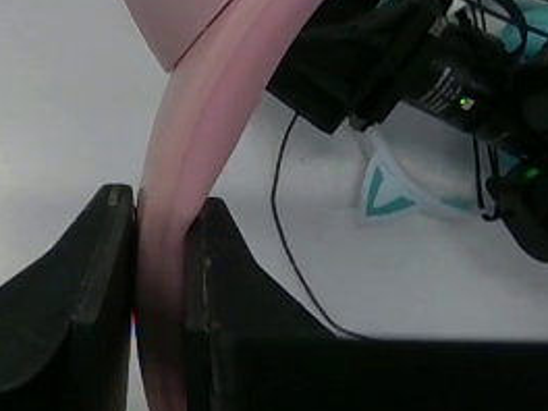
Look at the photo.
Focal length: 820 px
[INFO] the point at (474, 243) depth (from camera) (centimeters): 63.1
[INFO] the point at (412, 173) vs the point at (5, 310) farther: point at (412, 173)
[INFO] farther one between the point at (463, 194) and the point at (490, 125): point at (463, 194)
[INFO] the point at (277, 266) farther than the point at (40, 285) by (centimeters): 47.7
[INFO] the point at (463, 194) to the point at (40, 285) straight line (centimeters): 55.7
